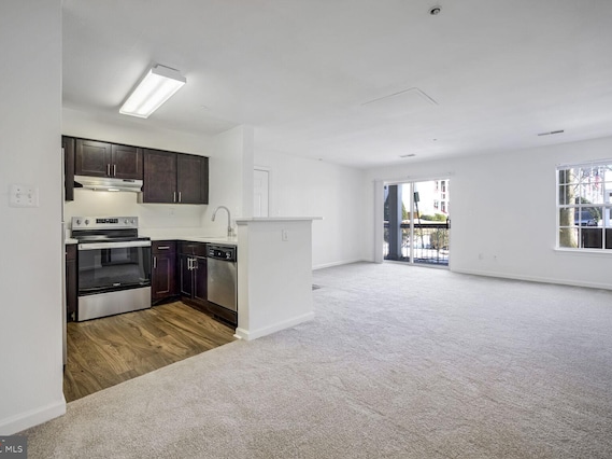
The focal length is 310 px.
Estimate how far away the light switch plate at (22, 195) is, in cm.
166.3
